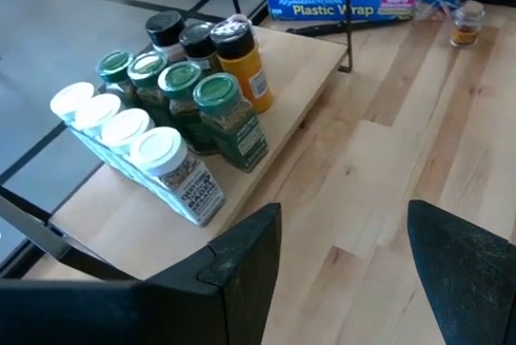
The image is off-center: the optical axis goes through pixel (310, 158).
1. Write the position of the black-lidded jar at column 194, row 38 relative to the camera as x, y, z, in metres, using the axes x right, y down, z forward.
(-0.131, -0.134, 0.383)
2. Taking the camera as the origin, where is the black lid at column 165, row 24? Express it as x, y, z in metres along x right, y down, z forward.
(-0.169, -0.155, 0.396)
